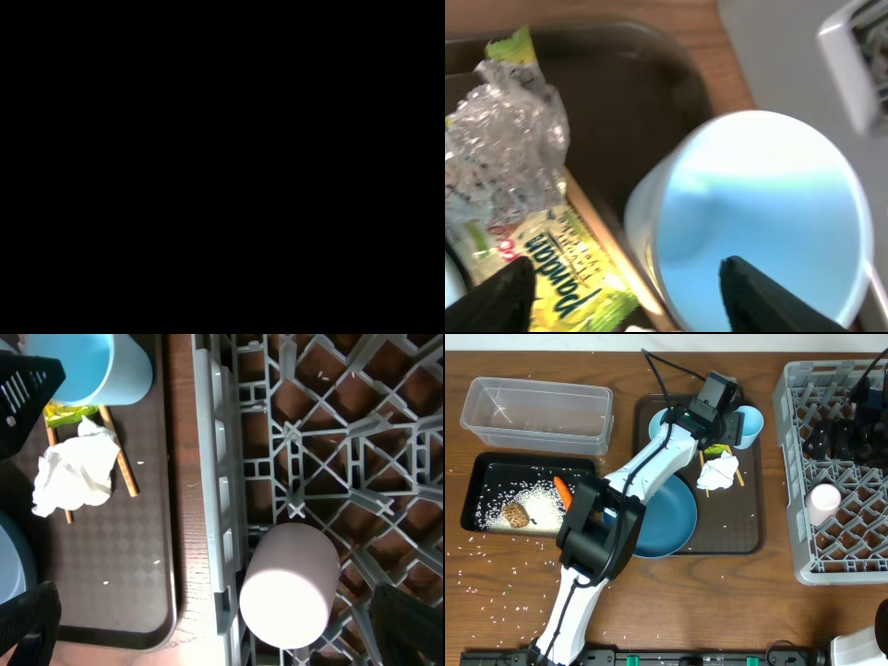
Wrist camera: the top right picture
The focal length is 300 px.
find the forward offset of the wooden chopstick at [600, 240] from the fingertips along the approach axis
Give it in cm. approximately 5.2 cm
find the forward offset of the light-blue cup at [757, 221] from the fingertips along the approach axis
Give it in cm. approximately 4.9 cm
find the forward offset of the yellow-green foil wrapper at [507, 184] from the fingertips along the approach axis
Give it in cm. approximately 4.8 cm
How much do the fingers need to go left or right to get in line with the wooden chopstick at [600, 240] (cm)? 1.4 cm left
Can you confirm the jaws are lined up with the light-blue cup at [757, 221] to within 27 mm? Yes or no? no
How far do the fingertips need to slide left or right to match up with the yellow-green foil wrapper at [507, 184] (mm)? 55 mm left
